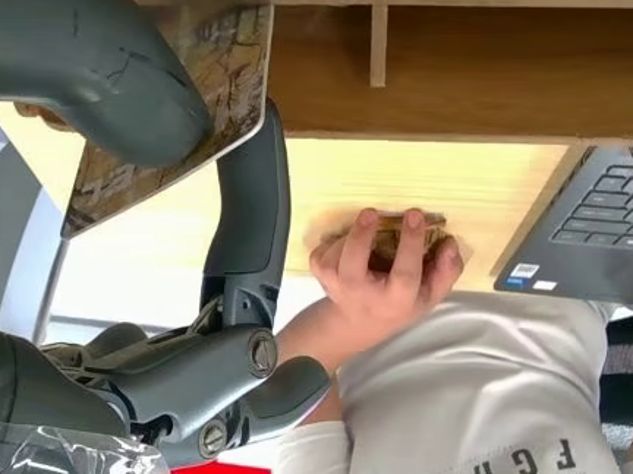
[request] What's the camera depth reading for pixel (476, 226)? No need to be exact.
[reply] 524 mm.
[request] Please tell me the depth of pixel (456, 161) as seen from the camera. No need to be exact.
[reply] 446 mm.
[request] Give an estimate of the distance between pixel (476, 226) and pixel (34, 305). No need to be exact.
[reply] 1181 mm.
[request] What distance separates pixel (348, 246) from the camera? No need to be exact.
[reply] 521 mm.
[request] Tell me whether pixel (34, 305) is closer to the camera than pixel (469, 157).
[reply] No.
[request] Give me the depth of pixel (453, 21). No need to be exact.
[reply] 183 mm.
